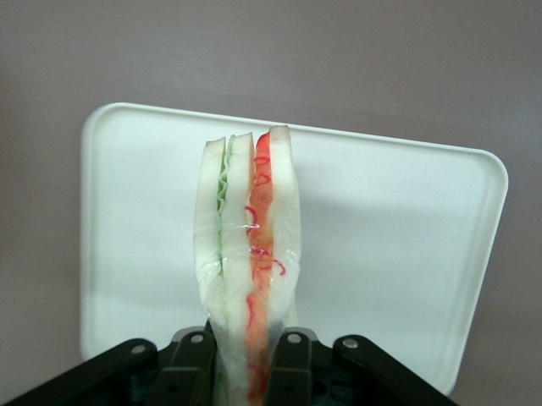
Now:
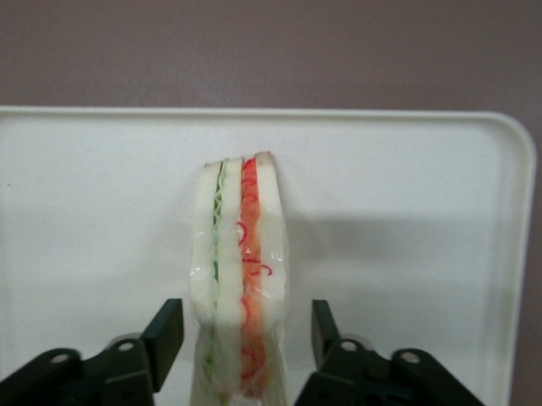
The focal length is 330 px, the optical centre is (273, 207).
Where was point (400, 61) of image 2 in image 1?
[424, 102]
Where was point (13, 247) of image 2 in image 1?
[113, 208]
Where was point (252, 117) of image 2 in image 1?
[310, 131]
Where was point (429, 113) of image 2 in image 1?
[440, 144]
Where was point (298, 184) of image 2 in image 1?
[337, 185]
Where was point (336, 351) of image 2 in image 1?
on the gripper
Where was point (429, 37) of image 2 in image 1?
[449, 87]
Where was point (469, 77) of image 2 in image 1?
[472, 120]
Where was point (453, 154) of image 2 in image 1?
[452, 175]
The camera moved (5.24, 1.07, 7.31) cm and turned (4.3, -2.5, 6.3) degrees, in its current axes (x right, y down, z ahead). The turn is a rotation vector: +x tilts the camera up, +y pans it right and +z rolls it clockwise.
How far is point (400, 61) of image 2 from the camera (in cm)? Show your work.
Same point in image 1: (424, 102)
Lens distortion: small
With the camera's turn undone = (424, 102) rotated by (-4.3, 2.5, -6.3) degrees = (427, 110)
Disparity in y = 110 − 61 = 49 px
Pixels from centre = 110 − 207 = -97 px
Depth = (focal length × move down − pixels from centre × move ahead) ÷ disparity = (330 × 1.07 − (-97) × 7.31) ÷ 49 = (353.1 − (-709.07)) ÷ 49 = 1062.17 ÷ 49 = 21.7 cm
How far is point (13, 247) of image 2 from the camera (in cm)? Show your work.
Same point in image 1: (113, 208)
Lens distortion: small
With the camera's turn undone = (113, 208) rotated by (-4.3, 2.5, -6.3) degrees = (132, 249)
Disparity in x = 132 − 13 = 119 px
Pixels from centre = 132 − 273 = -141 px
Depth = (focal length × move right − pixels from centre × move ahead) ÷ disparity = (330 × 5.24 − (-141) × 7.31) ÷ 119 = (1729.2 − (-1030.71)) ÷ 119 = 2759.91 ÷ 119 = 23.2 cm
